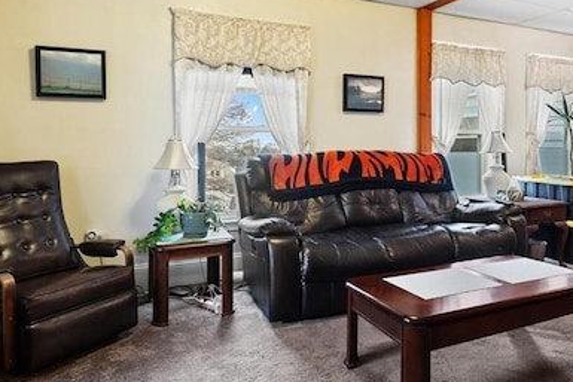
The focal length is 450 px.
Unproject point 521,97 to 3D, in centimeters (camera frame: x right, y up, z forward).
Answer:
(279, 111, 505)

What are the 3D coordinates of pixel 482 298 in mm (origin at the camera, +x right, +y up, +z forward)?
(894, -481, 2022)

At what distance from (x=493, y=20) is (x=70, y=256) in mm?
4691

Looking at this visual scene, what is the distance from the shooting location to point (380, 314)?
6.82 feet

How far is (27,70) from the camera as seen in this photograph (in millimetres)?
3326

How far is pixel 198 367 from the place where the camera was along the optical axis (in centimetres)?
245

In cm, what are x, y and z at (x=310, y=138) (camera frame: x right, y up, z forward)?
(23, 49, 416)

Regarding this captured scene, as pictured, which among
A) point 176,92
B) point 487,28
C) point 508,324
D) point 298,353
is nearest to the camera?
point 508,324

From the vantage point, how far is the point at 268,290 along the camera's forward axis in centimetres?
297

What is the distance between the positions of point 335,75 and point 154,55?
5.31 ft

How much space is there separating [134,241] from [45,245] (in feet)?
2.10

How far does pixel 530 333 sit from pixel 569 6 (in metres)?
3.43

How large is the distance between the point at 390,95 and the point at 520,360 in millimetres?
2791

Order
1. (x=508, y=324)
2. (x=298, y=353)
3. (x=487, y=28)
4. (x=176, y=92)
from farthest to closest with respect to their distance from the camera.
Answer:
(x=487, y=28) → (x=176, y=92) → (x=298, y=353) → (x=508, y=324)

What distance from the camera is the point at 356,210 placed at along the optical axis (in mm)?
3634

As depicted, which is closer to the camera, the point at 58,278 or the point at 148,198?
the point at 58,278

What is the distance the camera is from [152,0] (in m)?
3.56

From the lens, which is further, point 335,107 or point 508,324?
point 335,107

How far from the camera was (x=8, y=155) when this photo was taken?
3.35 metres

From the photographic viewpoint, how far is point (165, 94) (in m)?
3.68

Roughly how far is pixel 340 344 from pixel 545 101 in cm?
427

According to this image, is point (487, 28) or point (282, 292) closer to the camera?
point (282, 292)

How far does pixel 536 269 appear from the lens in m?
2.43
